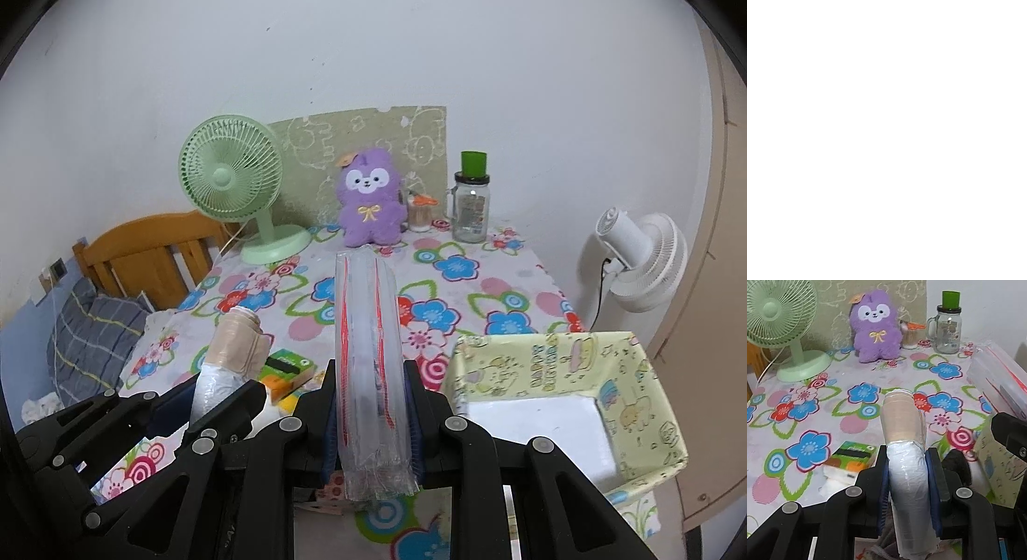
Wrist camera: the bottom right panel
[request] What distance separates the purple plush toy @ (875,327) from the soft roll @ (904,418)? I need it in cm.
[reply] 48.5 cm.
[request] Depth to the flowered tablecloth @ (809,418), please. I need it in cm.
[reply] 38.9 cm.
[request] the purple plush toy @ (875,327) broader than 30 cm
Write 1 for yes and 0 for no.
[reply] 0
